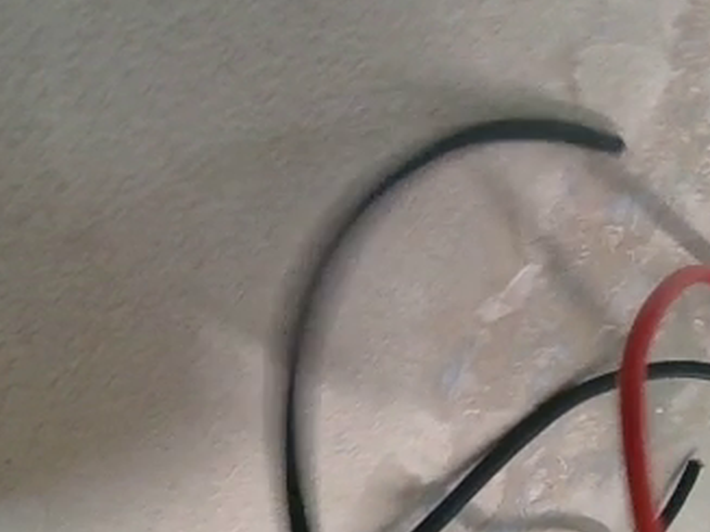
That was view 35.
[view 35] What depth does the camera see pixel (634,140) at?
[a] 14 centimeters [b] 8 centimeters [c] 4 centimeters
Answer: [a] 14 centimeters
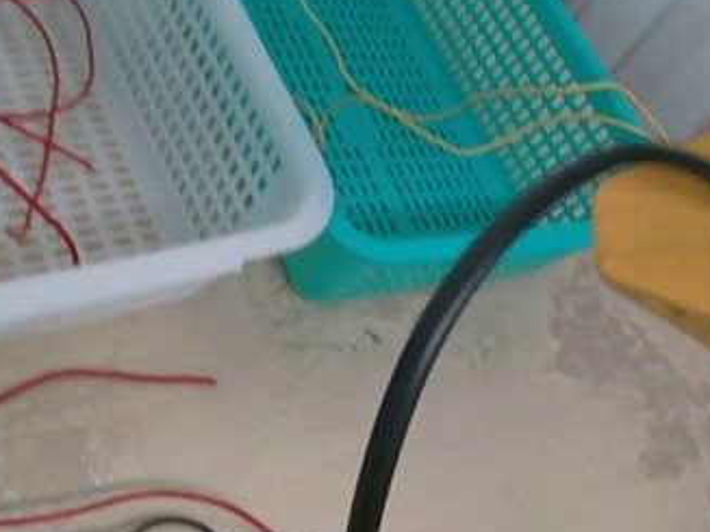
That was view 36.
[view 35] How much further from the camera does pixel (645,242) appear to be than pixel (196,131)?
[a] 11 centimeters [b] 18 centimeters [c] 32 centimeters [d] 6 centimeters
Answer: [d] 6 centimeters
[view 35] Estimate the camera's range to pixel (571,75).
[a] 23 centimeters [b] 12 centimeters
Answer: [b] 12 centimeters
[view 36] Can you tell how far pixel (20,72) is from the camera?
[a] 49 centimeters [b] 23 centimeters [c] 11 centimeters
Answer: [a] 49 centimeters
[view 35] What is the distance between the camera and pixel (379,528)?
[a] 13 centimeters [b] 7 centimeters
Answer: [a] 13 centimeters
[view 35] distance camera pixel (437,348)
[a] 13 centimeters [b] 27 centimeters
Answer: [a] 13 centimeters
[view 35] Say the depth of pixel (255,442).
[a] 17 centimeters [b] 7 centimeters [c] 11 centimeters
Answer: [c] 11 centimeters
